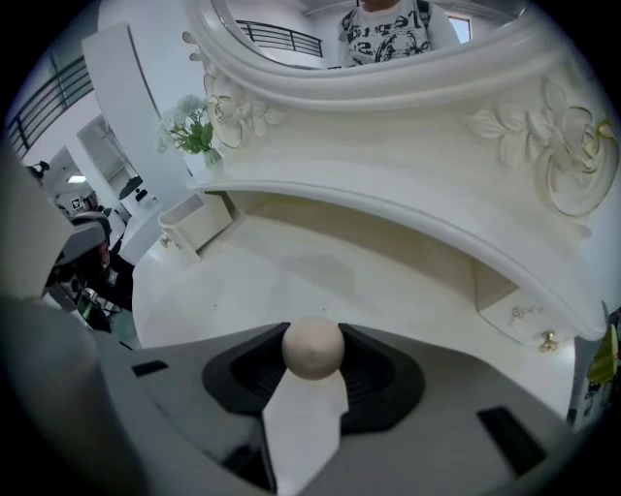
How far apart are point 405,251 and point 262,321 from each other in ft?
0.620

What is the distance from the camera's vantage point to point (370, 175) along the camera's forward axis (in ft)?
0.393

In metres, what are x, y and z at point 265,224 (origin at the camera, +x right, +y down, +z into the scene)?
(-0.081, -0.047, 0.247)

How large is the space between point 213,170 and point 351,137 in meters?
0.281

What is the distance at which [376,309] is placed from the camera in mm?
135

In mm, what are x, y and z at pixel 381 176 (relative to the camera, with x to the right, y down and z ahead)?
(63, -67, 116)

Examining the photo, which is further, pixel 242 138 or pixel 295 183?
pixel 242 138

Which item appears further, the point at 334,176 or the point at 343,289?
the point at 343,289

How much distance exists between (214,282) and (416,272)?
0.267 m

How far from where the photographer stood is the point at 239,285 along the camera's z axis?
18.0 cm

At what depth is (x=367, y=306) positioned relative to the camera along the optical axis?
139mm

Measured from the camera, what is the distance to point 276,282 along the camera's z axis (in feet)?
0.570

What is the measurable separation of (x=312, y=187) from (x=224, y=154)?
1.176ft

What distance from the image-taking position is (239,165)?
0.716 ft

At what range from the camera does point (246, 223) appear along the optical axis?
0.850ft

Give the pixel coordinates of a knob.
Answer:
(549, 339)

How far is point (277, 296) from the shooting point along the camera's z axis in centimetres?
16.2

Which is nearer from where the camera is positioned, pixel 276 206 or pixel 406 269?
pixel 406 269

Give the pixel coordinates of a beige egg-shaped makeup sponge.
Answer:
[313,350]
